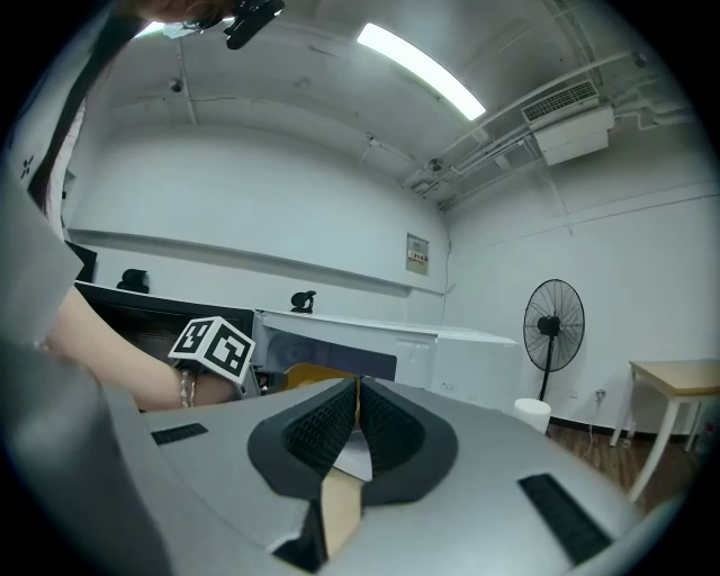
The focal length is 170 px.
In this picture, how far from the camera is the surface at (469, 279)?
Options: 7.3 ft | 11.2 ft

7.3 ft

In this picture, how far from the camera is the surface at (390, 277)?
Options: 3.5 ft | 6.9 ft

6.9 ft

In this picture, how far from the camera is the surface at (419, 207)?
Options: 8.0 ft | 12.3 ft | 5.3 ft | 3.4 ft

8.0 ft

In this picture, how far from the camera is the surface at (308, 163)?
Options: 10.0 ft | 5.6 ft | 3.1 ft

5.6 ft

